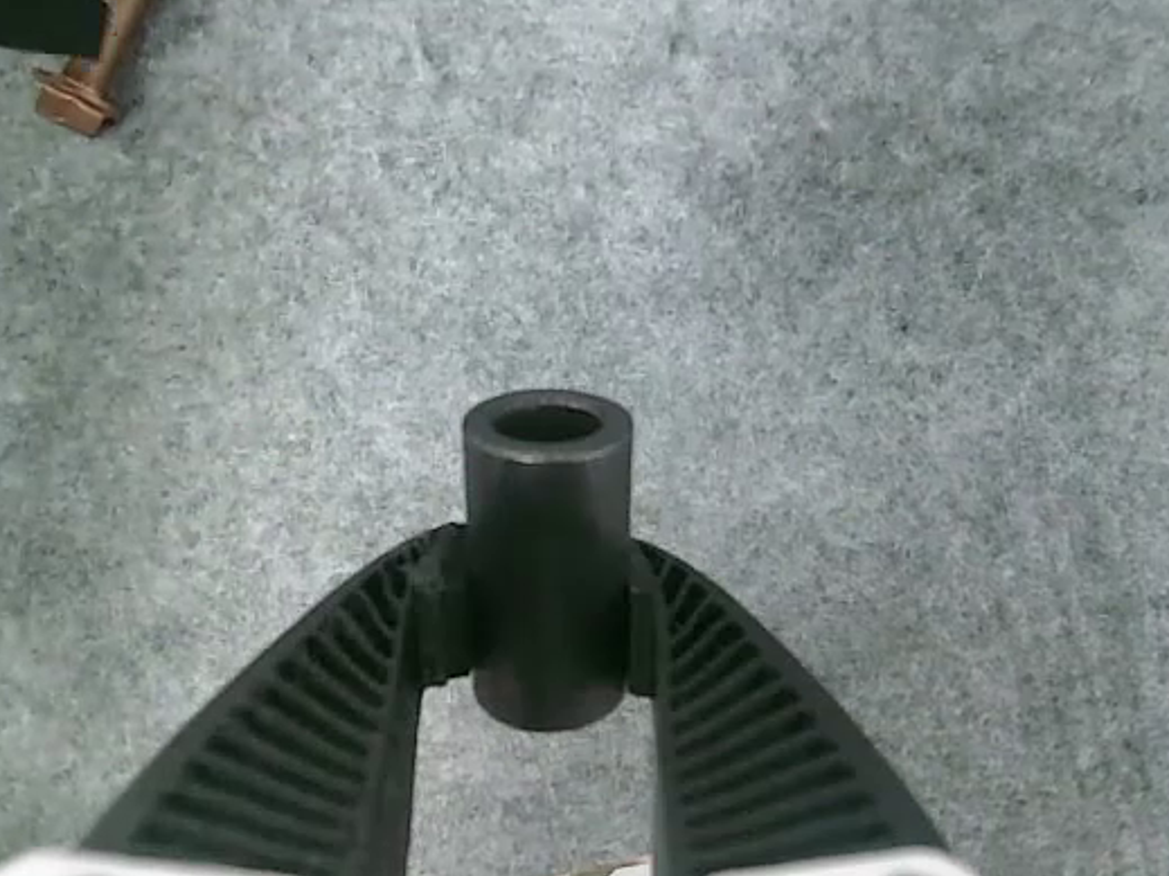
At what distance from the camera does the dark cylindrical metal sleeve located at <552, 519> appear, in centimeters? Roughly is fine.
11cm.

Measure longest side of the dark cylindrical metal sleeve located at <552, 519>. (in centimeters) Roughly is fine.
4cm.

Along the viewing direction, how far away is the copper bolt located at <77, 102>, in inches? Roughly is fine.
9in.

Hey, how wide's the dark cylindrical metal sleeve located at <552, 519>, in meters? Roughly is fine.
0.02m.

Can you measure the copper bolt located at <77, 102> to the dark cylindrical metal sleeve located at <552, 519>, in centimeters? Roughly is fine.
18cm.

